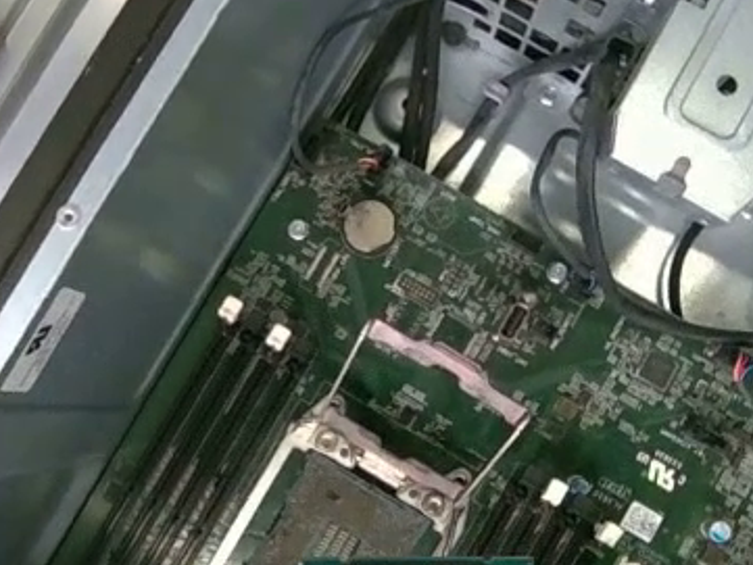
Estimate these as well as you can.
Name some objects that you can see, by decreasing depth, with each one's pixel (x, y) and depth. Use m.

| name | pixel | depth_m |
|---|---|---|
| black cable | [372, 71] | 0.339 |
| black cable | [545, 161] | 0.321 |
| black cable | [674, 272] | 0.320 |
| black cable | [587, 51] | 0.291 |

